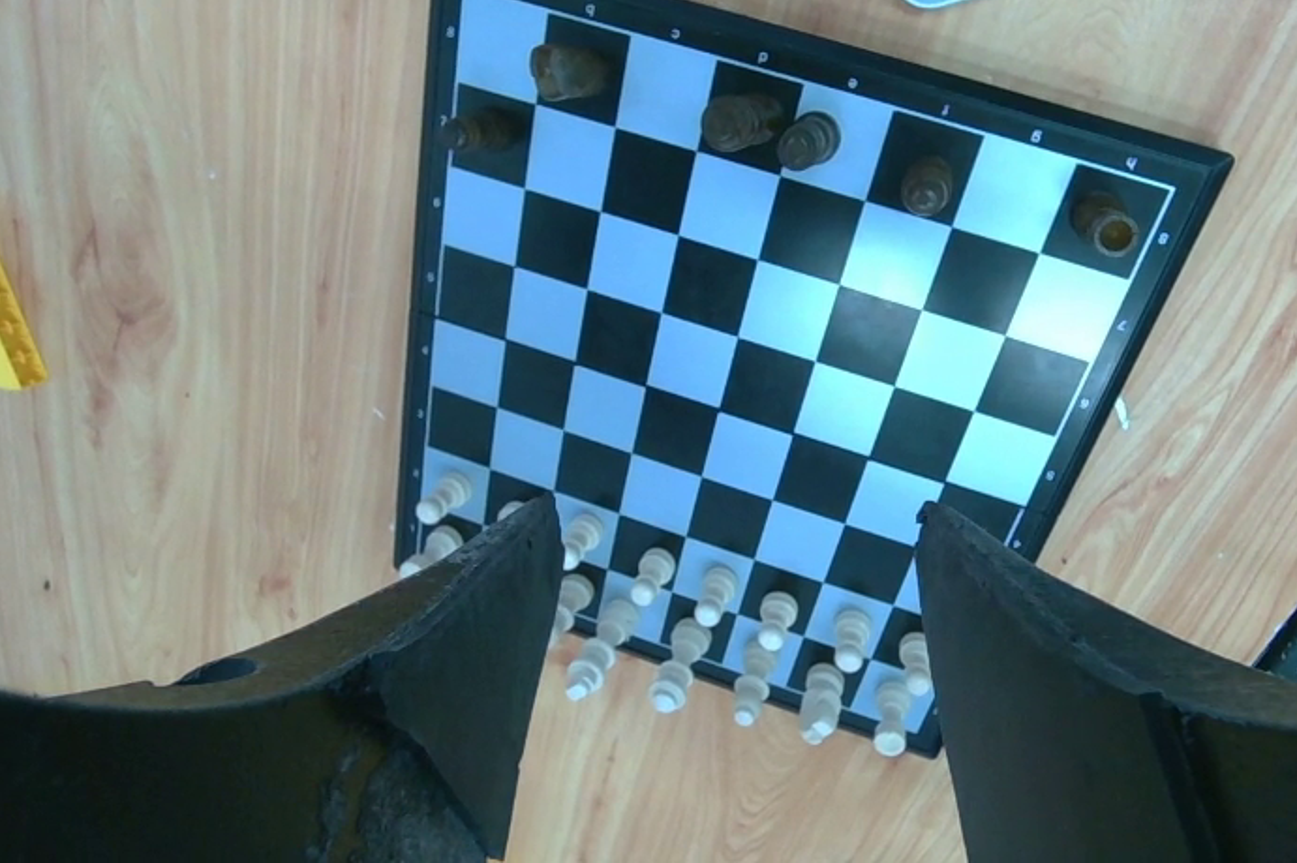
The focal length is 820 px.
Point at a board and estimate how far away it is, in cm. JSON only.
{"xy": [751, 357], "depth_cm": 31.9}
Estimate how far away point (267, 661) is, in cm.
7.6
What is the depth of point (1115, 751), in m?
0.070
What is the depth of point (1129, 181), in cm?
26.6
